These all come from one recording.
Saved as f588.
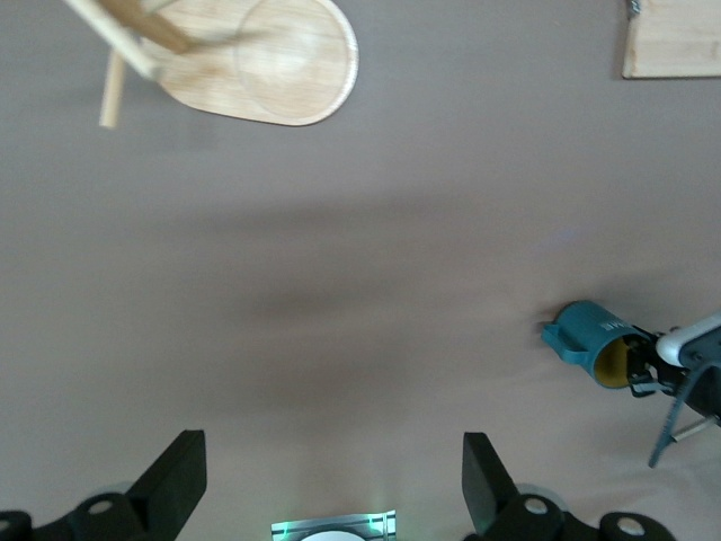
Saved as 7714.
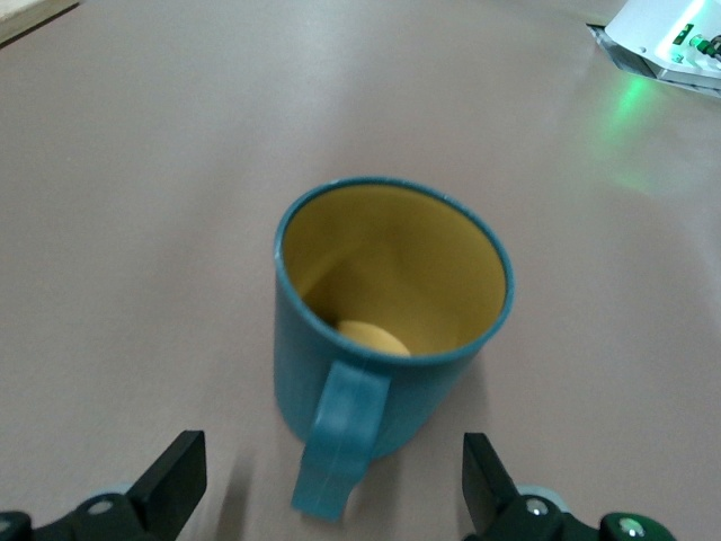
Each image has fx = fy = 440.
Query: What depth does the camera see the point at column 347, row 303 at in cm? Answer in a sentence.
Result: Along the camera's viewing axis, the point at column 347, row 303 is 22.2 centimeters out.
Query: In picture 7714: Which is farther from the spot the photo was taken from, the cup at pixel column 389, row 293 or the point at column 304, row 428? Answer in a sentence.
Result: Comparing the point at column 304, row 428 and the cup at pixel column 389, row 293, the more distant object is the cup at pixel column 389, row 293.
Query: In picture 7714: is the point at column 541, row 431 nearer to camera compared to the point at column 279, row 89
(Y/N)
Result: Y
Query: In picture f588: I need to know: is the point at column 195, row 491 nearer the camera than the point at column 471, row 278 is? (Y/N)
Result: Y
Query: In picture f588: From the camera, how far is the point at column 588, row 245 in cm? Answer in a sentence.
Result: The point at column 588, row 245 appears at a camera distance of 57.2 centimeters.
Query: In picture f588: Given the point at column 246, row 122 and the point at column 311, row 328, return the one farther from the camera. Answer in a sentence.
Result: Between the point at column 246, row 122 and the point at column 311, row 328, the object deeper in the scene is the point at column 311, row 328.
